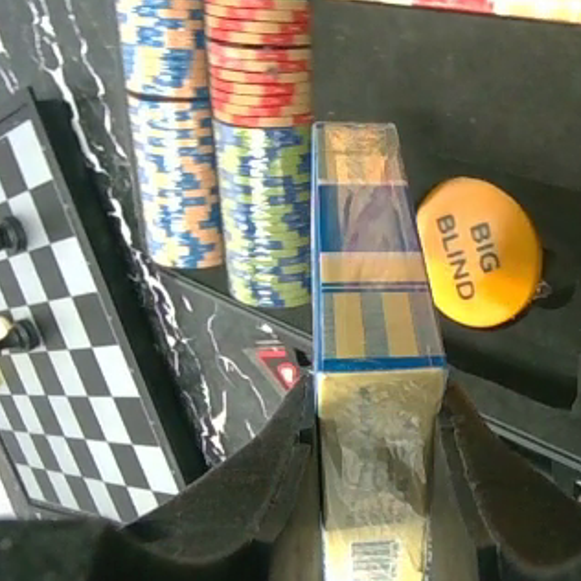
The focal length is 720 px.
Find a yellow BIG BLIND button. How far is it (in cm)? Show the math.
Location: (480, 241)
Edge pixels: (466, 177), (498, 324)
Size in pixels = √((498 - 466)² + (324 - 177)²) = 150 px
Actual size ≈ 4.7 cm
Distance = focal length × actual size / size in pixels = 720 × 4.7 / 150 = 22.6 cm
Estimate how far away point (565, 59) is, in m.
0.175
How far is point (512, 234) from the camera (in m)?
0.218
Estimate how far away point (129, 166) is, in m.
0.407
